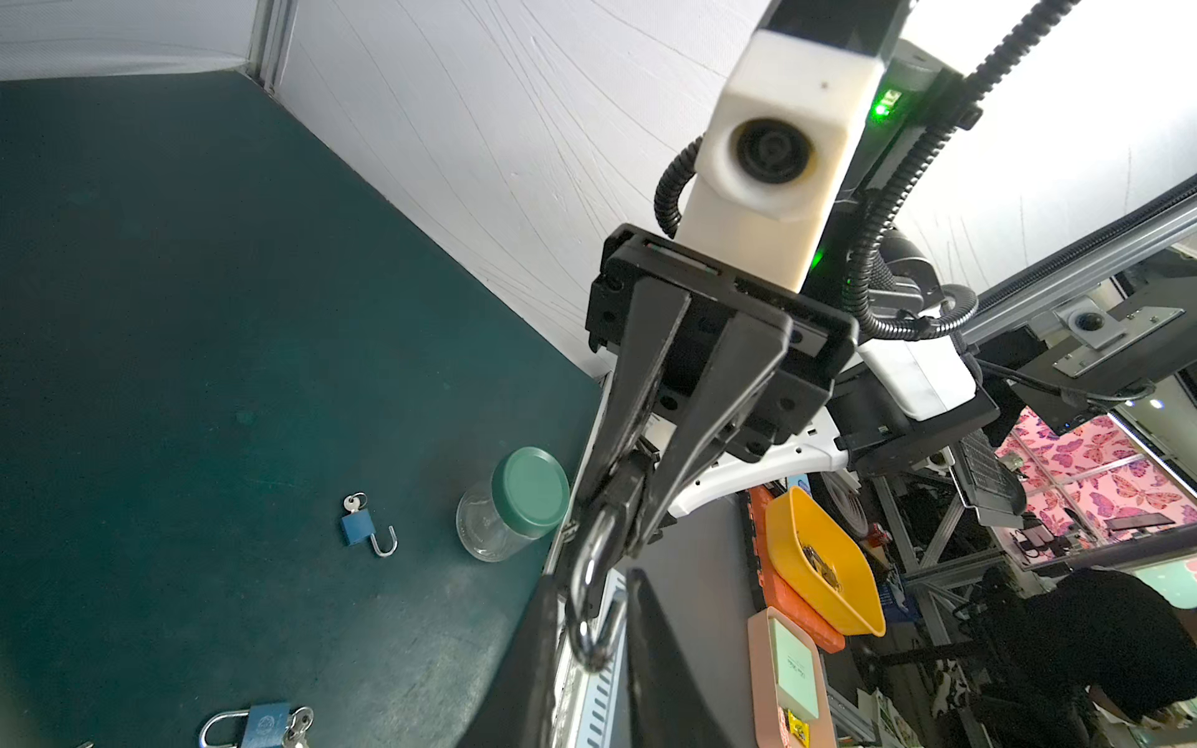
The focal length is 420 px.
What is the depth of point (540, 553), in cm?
51.2
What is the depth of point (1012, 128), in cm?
49.0
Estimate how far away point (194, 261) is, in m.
0.43
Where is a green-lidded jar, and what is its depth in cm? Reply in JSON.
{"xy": [513, 507], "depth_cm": 39.2}
